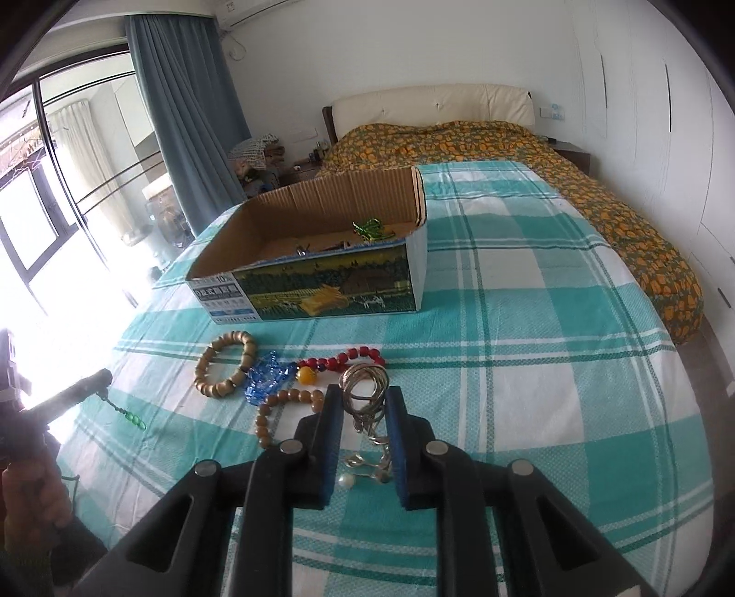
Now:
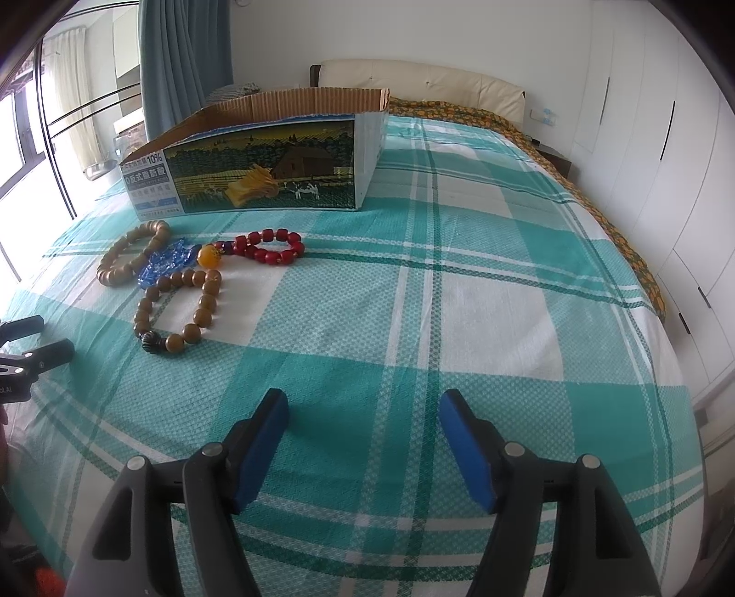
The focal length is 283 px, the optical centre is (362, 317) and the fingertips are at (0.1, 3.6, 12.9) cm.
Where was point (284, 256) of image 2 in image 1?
[369, 370]
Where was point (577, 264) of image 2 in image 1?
[602, 323]
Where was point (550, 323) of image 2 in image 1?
[576, 395]
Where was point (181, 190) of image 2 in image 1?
[256, 304]
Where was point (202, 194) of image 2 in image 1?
[278, 307]
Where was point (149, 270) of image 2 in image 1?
[253, 388]
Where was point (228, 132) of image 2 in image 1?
[294, 260]
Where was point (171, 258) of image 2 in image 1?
[270, 374]
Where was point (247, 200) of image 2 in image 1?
[321, 311]
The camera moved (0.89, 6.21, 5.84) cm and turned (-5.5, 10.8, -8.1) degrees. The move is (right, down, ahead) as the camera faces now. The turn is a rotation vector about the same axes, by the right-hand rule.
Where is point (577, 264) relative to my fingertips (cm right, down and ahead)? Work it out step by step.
Same point in image 1: (602, 323)
Lens distortion: too large to triangulate
Depth by eye: about 19.1 cm
Right of the camera: about 18.8 cm
Down from the camera: about -4.7 cm
From the fingertips = (right, down, depth) - fingertips = (18.8, -4.7, 19.1) - (0.1, 3.6, 12.9) = (18.7, -8.3, 6.2) cm
Between the fingers? no
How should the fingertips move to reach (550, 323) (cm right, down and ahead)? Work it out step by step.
Same point in image 1: (576, 395)
Lens distortion: too large to triangulate
Depth by eye: about 15.0 cm
Right of the camera: about 11.9 cm
Down from the camera: about 0.4 cm
From the fingertips = (right, down, depth) - fingertips = (11.9, 0.4, 15.0) - (0.1, 3.6, 12.9) = (11.8, -3.2, 2.1) cm
Between the fingers? no
